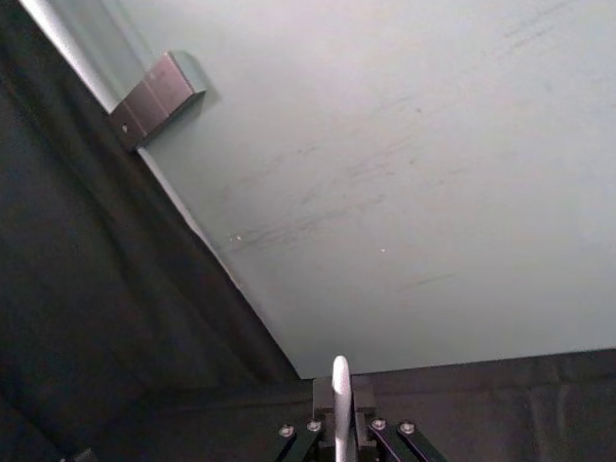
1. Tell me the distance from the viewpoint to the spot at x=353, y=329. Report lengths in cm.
Around 91.6 cm.
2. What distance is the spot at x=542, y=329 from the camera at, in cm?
Around 71.5 cm.
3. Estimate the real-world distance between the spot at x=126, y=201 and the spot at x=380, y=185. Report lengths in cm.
Around 54.3 cm.
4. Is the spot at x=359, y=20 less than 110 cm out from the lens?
Yes.
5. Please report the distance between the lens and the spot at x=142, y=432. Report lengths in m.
Around 0.705 m.
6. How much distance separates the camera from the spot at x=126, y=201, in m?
Around 0.876 m.
